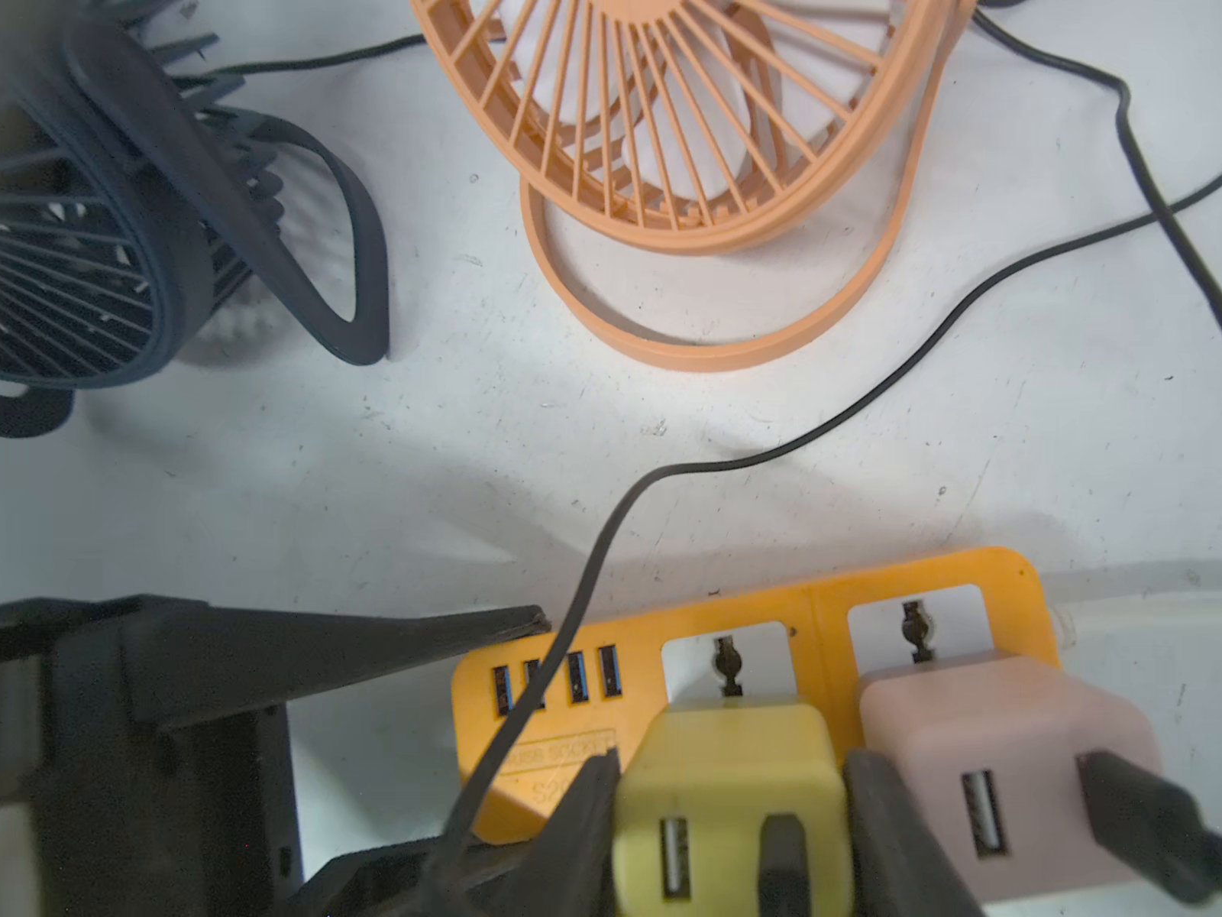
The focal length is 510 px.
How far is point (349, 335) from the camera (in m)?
0.177
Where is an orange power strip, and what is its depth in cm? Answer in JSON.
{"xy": [570, 730], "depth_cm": 14.3}
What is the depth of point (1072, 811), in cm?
9.1
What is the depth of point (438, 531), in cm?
18.2
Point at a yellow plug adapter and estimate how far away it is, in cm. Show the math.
Location: (733, 791)
Endpoints: (614, 807), (845, 807)
Apparent span = 845 - 614 = 231 px
Real span ~ 3.7 cm
Distance from the camera = focal length * real span / apparent span = 510 * 3.7 / 231 = 8.2 cm
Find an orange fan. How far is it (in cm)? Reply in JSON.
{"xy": [687, 119], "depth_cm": 13.3}
